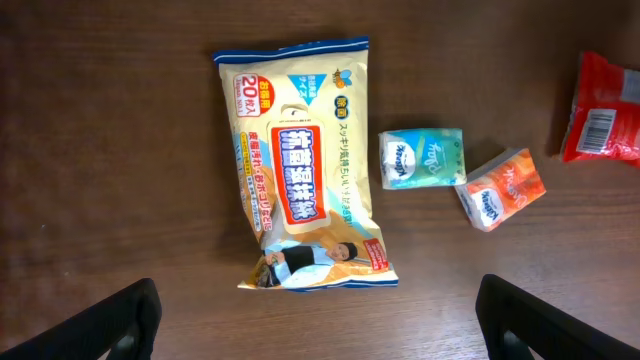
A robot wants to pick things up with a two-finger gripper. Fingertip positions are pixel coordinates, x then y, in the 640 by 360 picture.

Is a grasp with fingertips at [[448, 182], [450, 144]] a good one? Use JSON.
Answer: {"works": false, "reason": "too_narrow"}

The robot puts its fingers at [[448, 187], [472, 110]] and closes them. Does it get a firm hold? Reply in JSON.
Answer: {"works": false, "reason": "finger_hits_object"}

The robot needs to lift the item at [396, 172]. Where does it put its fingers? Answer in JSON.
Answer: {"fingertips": [[447, 207], [451, 120]]}

